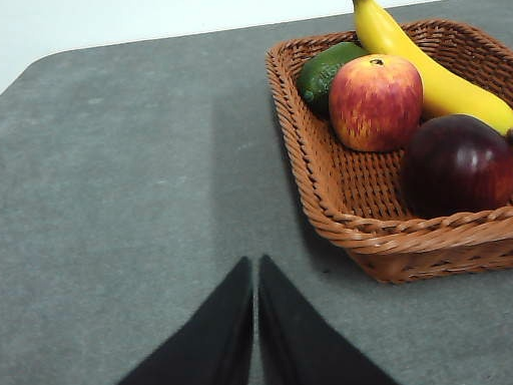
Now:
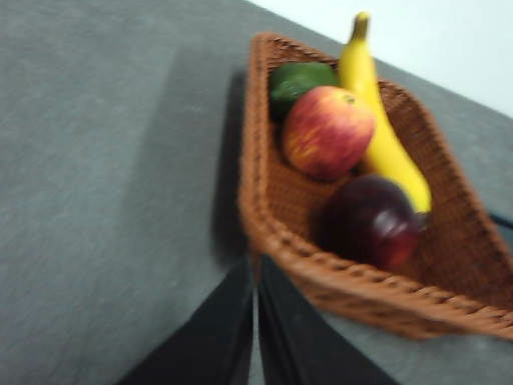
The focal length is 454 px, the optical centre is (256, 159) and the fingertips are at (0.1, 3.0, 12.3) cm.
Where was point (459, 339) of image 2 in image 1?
out of view
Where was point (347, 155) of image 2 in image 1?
[404, 114]
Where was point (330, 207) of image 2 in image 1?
[405, 172]
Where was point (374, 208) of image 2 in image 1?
[447, 152]
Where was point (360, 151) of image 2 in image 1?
[415, 103]
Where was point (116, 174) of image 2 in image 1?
[199, 238]
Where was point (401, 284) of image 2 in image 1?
[507, 215]
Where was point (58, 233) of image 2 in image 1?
[168, 312]
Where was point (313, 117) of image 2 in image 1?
[350, 97]
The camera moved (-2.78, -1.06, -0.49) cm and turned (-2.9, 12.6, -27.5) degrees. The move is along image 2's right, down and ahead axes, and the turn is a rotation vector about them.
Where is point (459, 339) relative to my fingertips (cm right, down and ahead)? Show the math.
Same point in image 1: out of view, so can't triangulate
Depth ≈ 32.0 cm
Right of the camera = (x - centre x) * depth / focal length = (459 - 256) * 32.0 / 454 = 14.3 cm
Down from the camera = (y - centre y) * depth / focal length = (339 - 159) * 32.0 / 454 = 12.7 cm
From the fingertips = (right, down, depth) - fingertips = (14.3, 12.7, 32.0) - (0.1, 3.0, 12.3) = (14.2, 9.7, 19.7) cm
Between the fingers? no
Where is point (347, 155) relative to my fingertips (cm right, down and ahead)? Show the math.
Same point in image 1: (404, 114)
Lens distortion: small
Without the rotation = (404, 114) rotated by (2.9, -12.6, 27.5) degrees = (312, 142)
Parallax in x = 312 - 347 = -35 px
Pixels from centre = 312 - 256 = 56 px
Depth = (focal length * move right - pixels from centre * move ahead) / parallax = (454 * (-2.78) - 56 * (-0.49)) / (-35) = (-1262.12 - (-27.44)) / (-35) = -1234.68 / (-35) = 35.3 cm
Right of the camera = (x - centre x) * depth / focal length = (347 - 256) * 35.3 / 454 = 7.1 cm
Down from the camera = (y - centre y) * depth / focal length = (155 - 159) * 35.3 / 454 = -0.3 cm
From the fingertips = (right, down, depth) - fingertips = (7.1, -0.3, 35.3) - (0.1, 3.0, 12.3) = (7.0, -3.3, 23.0) cm
Between the fingers? no
